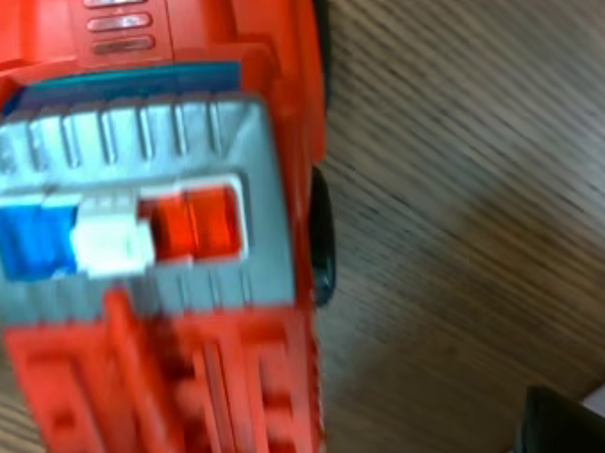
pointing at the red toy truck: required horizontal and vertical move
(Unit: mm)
12 mm to the left, 49 mm up.
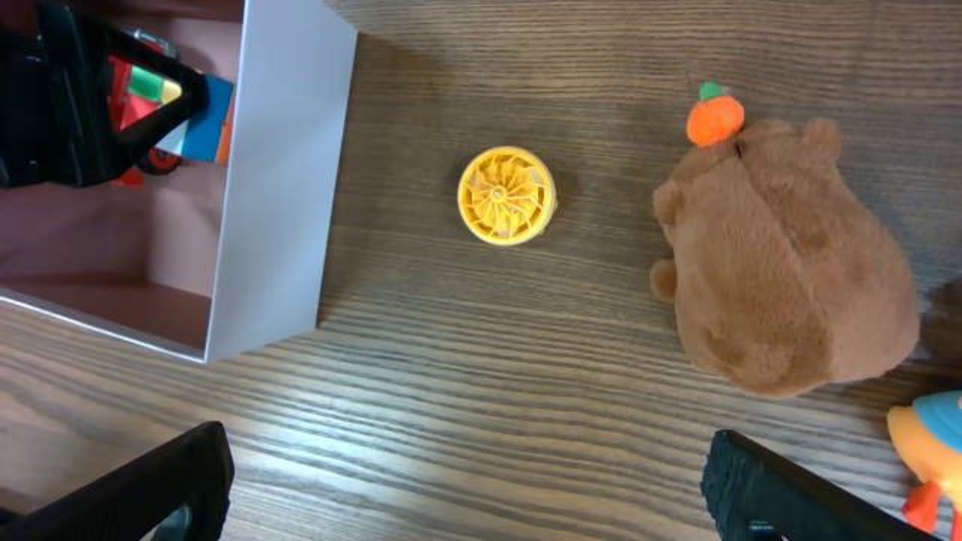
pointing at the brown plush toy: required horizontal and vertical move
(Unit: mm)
104 mm to the right, 1 mm up.
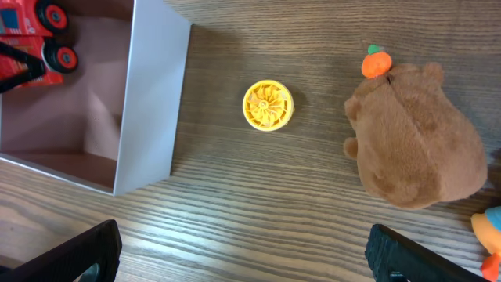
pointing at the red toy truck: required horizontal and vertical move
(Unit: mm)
234 mm to the left, 37 mm up.
